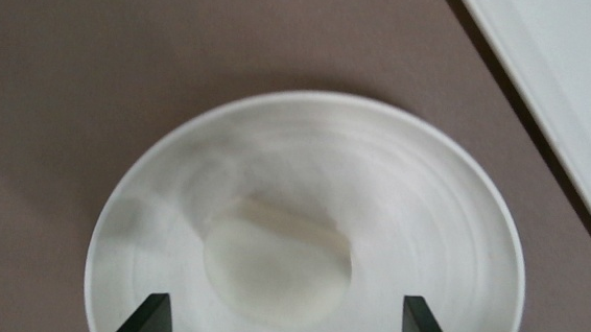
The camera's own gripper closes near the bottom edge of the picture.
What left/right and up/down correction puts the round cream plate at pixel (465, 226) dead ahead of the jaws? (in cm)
8.2 cm to the right / 3.2 cm up
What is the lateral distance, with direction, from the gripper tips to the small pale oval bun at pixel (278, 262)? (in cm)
0.6 cm to the left
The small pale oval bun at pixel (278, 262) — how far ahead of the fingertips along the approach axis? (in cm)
approximately 3.2 cm
